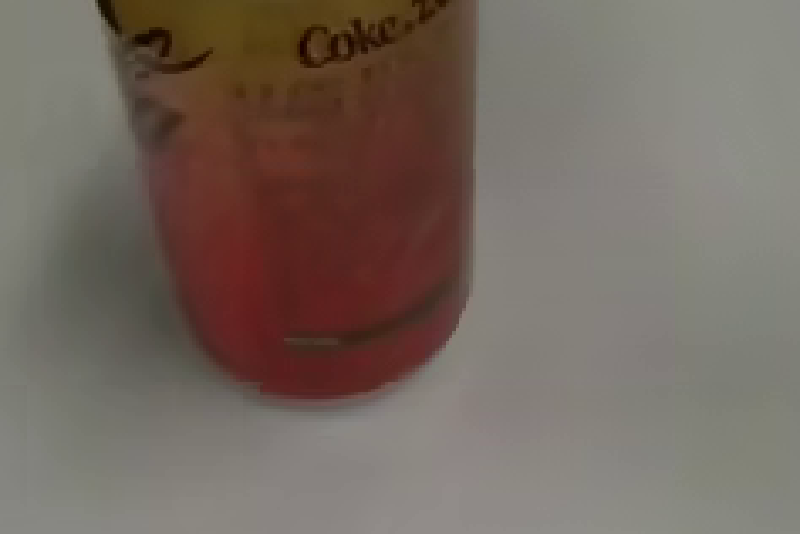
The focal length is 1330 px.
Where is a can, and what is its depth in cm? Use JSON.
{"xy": [288, 8], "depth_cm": 20.0}
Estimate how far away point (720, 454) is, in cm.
28.0
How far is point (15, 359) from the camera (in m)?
0.299
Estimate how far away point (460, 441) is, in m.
0.283
